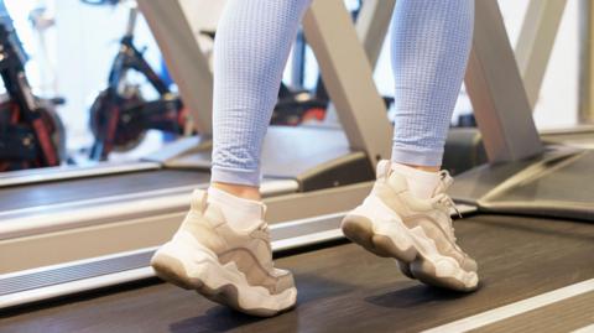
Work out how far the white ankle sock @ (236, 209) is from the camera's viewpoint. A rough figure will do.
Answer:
Roughly 183 centimetres.
